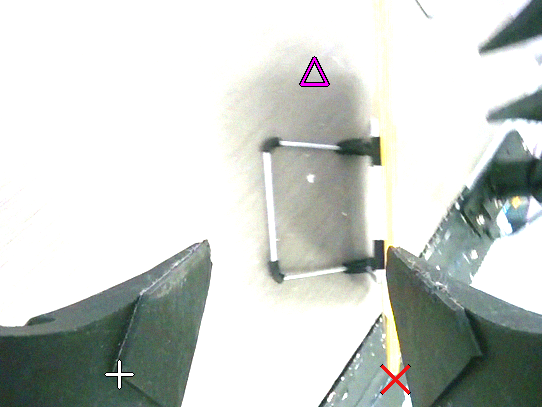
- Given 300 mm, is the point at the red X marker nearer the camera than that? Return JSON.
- {"result": false}
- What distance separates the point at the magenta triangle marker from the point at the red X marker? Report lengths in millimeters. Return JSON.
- {"result_mm": 403}
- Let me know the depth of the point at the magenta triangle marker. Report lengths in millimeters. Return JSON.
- {"result_mm": 446}
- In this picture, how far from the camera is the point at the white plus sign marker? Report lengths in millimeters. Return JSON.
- {"result_mm": 78}
